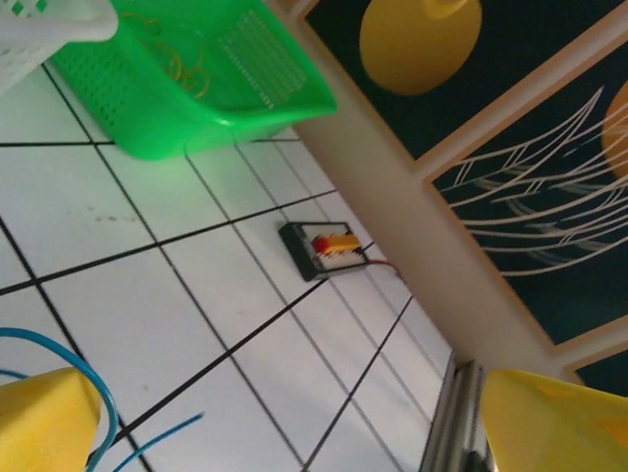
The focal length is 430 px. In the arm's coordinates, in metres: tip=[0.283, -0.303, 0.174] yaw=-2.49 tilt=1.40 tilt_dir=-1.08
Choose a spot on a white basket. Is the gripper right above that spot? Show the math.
White basket: at (4, 23)
Where the gripper would land: below the image
Offset right in the image ~ -0.121 m
Offset up in the image ~ 0.159 m
Image right, in the arm's axes = (cos(yaw), sin(yaw)) = (cos(-2.49), sin(-2.49)) = (-0.795, -0.606)
Image up, in the arm's axes = (-sin(yaw), cos(yaw)) = (0.606, -0.795)
Move = offset right * image right + offset up * image up = -0.121 * (-0.795, -0.606) + 0.159 * (0.606, -0.795) = (0.193, -0.053) m
Goal = tip + move = (0.283, -0.303) + (0.193, -0.053) = (0.476, -0.356) m
Distance to move = sqrt(0.193**2 + (-0.053)**2) = 0.200 m
Lined up (within 0.02 m)? 0.200 >= 0.02, so no
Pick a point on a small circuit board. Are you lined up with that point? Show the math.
Small circuit board: at (324, 249)
Where the gripper would land: below the image
Offset right in the image ~ 0.188 m
Offset up in the image ~ 0.307 m
Image right, in the arm's axes = (cos(yaw), sin(yaw)) = (cos(-2.49), sin(-2.49)) = (-0.795, -0.606)
Image up, in the arm's axes = (-sin(yaw), cos(yaw)) = (0.606, -0.795)
Move = offset right * image right + offset up * image up = 0.188 * (-0.795, -0.606) + 0.307 * (0.606, -0.795) = (0.037, -0.358) m
Goal = tip + move = (0.283, -0.303) + (0.037, -0.358) = (0.320, -0.661) m
Distance to move = sqrt(0.037**2 + (-0.358)**2) = 0.360 m
Lined up (within 0.02 m)? 0.360 >= 0.02, so no
